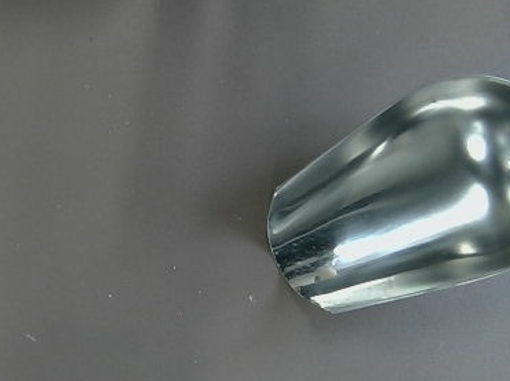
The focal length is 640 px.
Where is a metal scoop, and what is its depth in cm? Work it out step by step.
Location: (429, 204)
Edges: (439, 82), (488, 276)
Size in pixels = sqrt((488 - 439)**2 + (276 - 82)**2) = 200 px
Real size ~ 10.2 cm
Depth = focal length * real size / size in pixels = 640 * 10.2 / 200 = 32.6 cm
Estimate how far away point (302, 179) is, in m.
0.337
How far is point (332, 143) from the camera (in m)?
0.349
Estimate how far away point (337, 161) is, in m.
0.328
